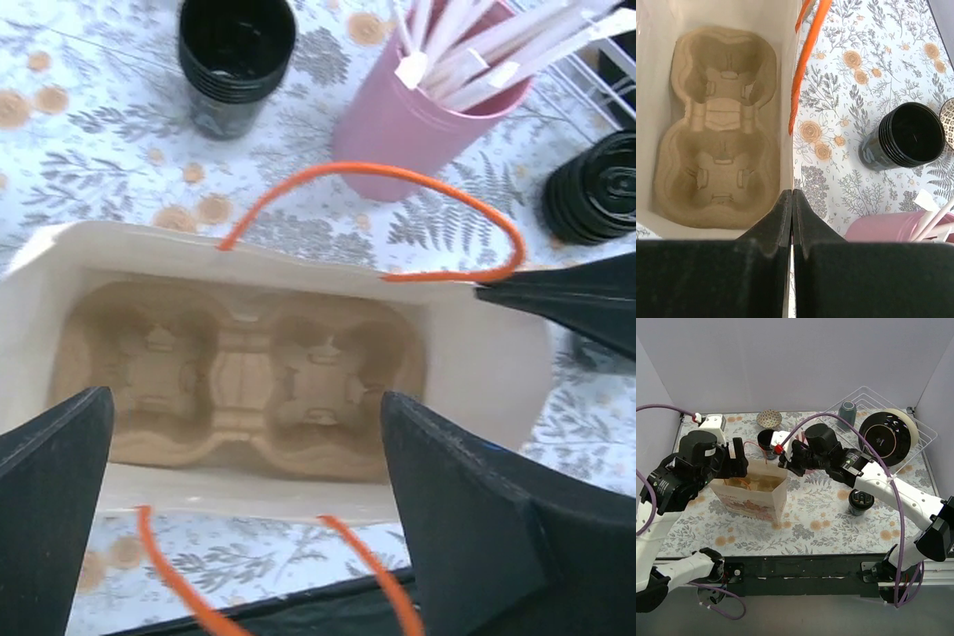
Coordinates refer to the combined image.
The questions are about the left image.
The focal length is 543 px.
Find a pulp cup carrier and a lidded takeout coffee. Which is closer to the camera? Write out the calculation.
Pulp cup carrier: pixel (241, 373), depth ≈ 32.4 cm
Lidded takeout coffee: pixel (617, 184), depth ≈ 48.9 cm
Depths: 32.4 < 48.9
Closer: pulp cup carrier
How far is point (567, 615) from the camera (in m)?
0.064
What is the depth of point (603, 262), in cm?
19.4
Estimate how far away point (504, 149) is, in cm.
55.3
